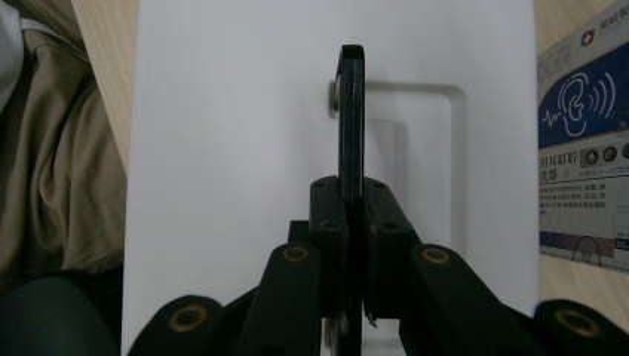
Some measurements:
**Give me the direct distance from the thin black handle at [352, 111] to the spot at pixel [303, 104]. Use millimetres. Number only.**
61

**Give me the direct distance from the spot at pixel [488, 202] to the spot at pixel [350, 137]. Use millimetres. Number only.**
84

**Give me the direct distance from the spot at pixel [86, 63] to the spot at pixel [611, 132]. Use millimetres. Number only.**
456

